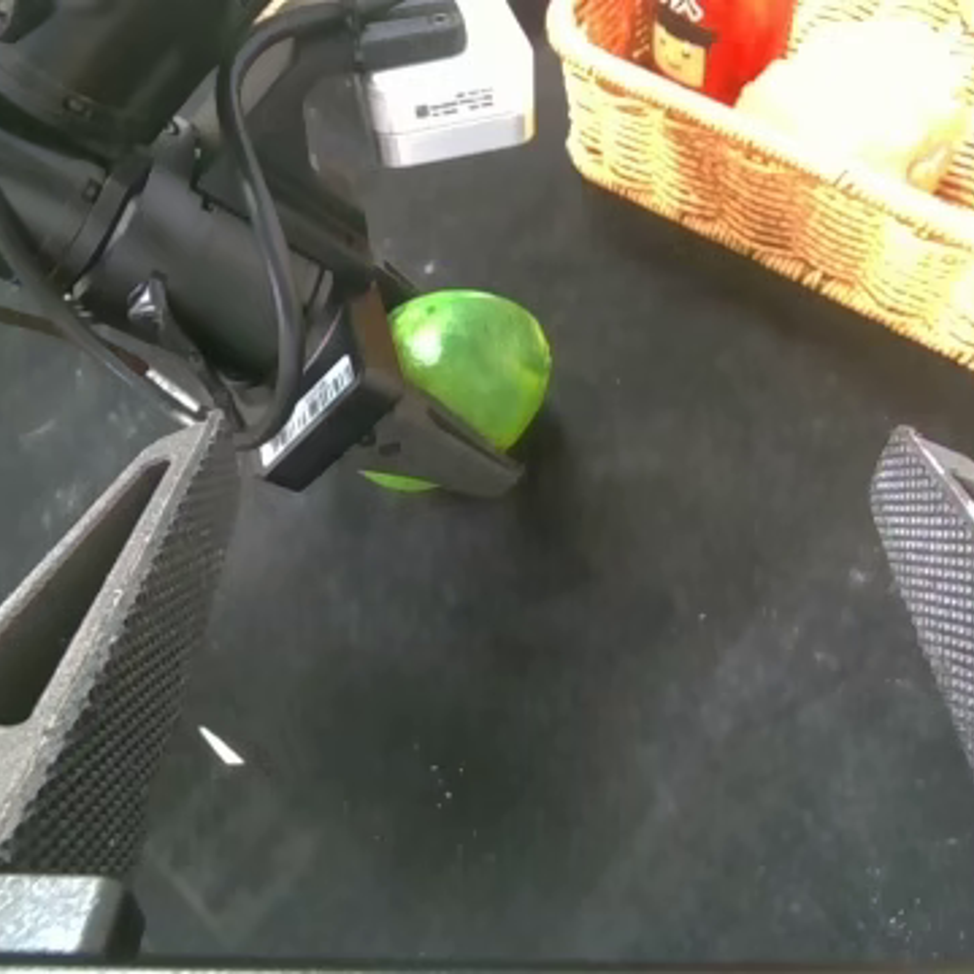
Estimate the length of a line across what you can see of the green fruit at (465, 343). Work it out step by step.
Actual size ≈ 5.7 cm
Endpoints: (409, 300), (542, 402)
Size in pixels = √((542 − 409)² + (402 − 300)²) = 168 px
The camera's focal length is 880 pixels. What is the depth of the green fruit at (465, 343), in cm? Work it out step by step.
Distance = focal length × actual size ÷ size in pixels = 880 × 5.7 ÷ 168 = 29.9 cm
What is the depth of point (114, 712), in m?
0.09
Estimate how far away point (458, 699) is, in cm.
30.9
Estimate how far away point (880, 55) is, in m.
0.29
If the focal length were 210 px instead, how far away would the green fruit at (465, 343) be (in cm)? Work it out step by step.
Distance = focal length × actual size ÷ size in pixels = 210 × 5.7 ÷ 168 = 7.1 cm
